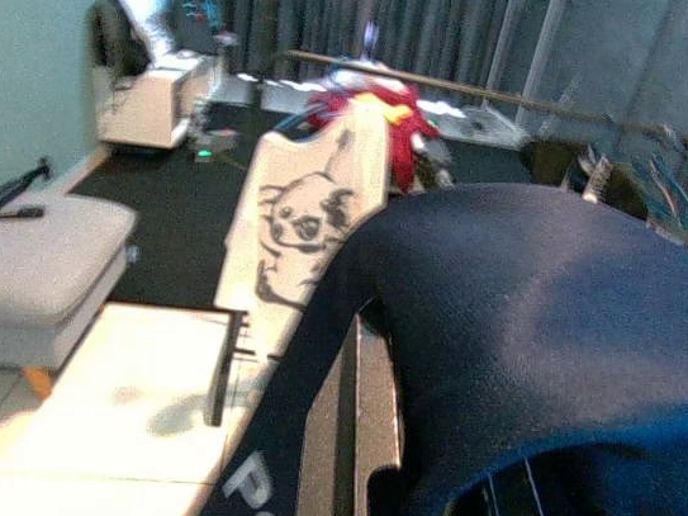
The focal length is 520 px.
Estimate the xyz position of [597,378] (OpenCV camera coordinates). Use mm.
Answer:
(34, 16, 68)

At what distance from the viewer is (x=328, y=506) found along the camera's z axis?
6.6 centimetres

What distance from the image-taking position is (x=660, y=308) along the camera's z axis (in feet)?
0.270

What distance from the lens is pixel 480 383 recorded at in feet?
0.228

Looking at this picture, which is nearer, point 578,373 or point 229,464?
point 578,373

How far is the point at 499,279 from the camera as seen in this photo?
84 millimetres

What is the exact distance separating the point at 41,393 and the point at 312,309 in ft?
4.537

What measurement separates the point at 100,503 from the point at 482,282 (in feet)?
3.888

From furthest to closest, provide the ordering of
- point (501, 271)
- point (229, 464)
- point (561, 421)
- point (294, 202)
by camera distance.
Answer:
1. point (294, 202)
2. point (229, 464)
3. point (501, 271)
4. point (561, 421)

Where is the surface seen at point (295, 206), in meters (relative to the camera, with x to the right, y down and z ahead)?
(-0.082, -0.089, 0.876)

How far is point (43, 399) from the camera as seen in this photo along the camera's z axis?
125.4 cm

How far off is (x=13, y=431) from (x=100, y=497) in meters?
0.283

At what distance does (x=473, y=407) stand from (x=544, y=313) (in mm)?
20

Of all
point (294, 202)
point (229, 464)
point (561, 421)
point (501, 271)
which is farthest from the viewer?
point (294, 202)

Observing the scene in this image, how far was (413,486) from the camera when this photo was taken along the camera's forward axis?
68 millimetres

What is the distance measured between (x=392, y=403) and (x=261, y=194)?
2.783ft

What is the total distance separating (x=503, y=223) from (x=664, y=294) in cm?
3.2

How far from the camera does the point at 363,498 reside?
0.206 feet

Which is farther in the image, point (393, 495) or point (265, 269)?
point (265, 269)

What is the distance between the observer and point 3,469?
107.8cm

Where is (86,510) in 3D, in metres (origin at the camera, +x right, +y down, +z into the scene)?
(-0.501, 0.491, 1.028)

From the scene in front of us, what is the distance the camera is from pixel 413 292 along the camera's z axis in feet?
0.298
